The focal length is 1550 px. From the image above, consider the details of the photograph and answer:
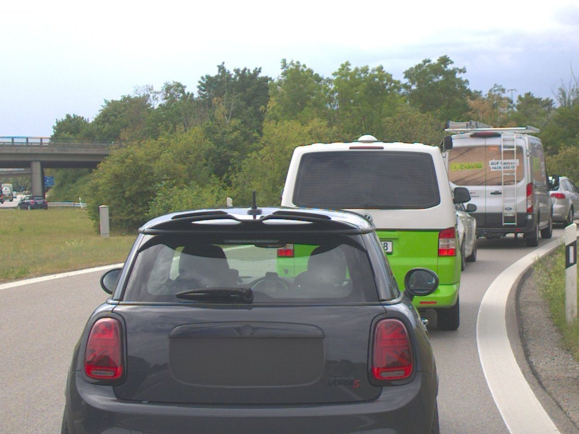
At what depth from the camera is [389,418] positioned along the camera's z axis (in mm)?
6726

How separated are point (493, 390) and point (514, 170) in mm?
21164

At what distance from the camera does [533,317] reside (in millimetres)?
18332

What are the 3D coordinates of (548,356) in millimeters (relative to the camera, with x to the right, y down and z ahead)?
(2409, 1284, 14420)

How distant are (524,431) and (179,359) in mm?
3517

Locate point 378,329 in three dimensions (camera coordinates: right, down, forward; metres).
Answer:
(0.39, 0.49, 6.74)

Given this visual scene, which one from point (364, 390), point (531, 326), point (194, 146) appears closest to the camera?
point (364, 390)

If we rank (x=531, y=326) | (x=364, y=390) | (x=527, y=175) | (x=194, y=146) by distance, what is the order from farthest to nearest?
1. (x=194, y=146)
2. (x=527, y=175)
3. (x=531, y=326)
4. (x=364, y=390)

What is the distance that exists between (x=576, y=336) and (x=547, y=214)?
17035 millimetres

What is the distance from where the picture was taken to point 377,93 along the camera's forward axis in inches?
3005

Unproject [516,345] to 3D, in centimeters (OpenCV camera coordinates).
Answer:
(215, 121, 1469)

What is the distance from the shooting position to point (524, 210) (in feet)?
106

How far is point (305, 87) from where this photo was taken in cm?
7740

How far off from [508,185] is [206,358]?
86.6ft

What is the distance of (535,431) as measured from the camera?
9.68 metres

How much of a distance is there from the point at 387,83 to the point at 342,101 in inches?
129

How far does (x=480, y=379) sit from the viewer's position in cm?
1228

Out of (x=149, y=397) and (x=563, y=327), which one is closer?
(x=149, y=397)

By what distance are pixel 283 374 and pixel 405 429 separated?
0.58m

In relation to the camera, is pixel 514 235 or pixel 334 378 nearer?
pixel 334 378

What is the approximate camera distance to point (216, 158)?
75.4 meters

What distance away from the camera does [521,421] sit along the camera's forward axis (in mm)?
10131

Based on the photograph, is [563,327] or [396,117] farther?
[396,117]
